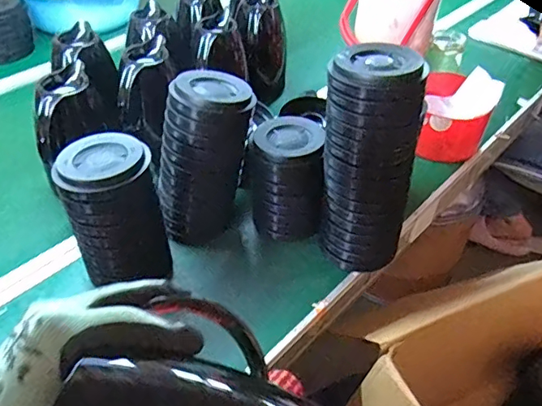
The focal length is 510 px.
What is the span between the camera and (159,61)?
869mm

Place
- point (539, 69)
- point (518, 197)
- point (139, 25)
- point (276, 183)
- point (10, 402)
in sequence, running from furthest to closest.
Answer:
point (518, 197)
point (539, 69)
point (139, 25)
point (276, 183)
point (10, 402)

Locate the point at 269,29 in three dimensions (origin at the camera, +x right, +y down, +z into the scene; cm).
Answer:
(-0.3, -37.7, 110.2)

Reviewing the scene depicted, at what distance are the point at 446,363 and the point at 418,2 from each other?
704 mm

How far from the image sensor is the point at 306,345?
0.86 meters

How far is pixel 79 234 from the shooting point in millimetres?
685

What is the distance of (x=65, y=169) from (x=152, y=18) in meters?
0.49

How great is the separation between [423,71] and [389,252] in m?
0.29

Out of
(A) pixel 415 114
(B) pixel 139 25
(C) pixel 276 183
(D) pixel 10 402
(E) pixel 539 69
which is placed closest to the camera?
(D) pixel 10 402

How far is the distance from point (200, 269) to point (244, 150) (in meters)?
0.19

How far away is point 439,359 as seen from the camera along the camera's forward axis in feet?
3.36

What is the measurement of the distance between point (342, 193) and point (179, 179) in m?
0.25

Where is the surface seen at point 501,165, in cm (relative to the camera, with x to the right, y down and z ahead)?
(67.9, -11.1, 149.0)

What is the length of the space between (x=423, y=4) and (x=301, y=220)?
47.1cm

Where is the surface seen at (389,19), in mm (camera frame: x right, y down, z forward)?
(222, -345, 954)

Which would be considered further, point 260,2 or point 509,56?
point 509,56

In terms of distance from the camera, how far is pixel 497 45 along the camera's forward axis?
55.64 inches

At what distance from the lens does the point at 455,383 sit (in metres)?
1.03

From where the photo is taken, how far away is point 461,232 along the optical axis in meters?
1.57

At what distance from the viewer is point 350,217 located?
2.468 feet

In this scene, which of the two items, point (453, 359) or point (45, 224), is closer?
point (45, 224)

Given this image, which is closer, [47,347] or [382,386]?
[47,347]

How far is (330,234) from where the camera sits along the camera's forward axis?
796 millimetres
